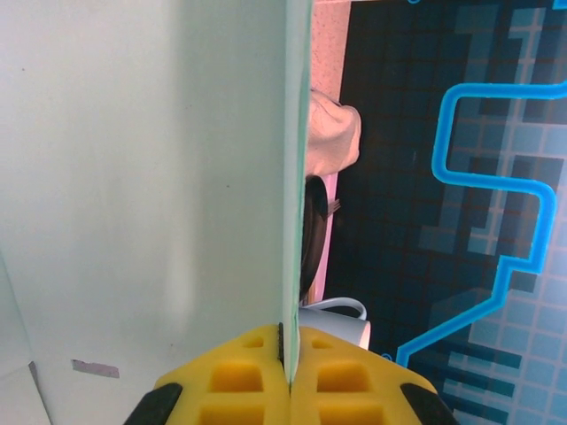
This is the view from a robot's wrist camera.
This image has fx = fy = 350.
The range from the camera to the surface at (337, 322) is 34.8 centimetres.
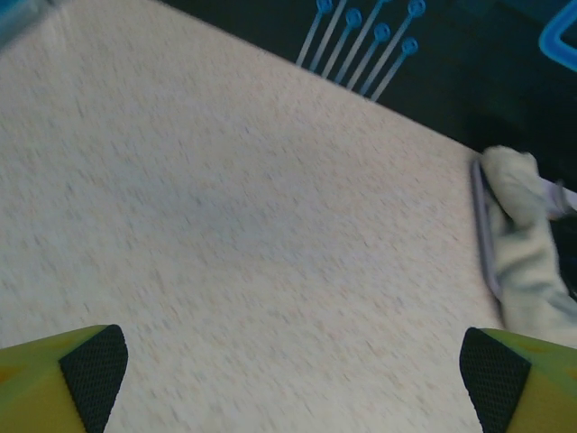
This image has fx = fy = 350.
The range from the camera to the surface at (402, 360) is 30.8 centimetres.
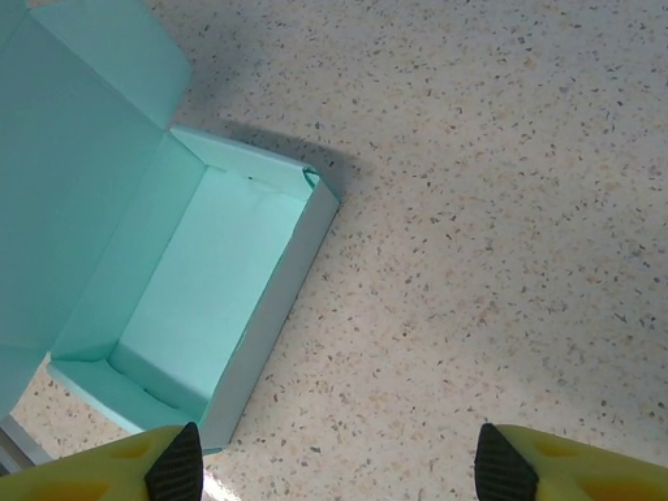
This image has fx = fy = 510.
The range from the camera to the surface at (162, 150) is 28.7 centimetres.
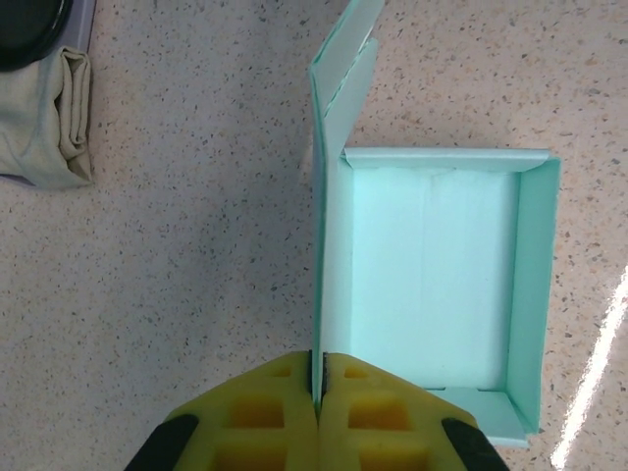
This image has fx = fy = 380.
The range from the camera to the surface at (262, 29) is 27.4 centimetres.
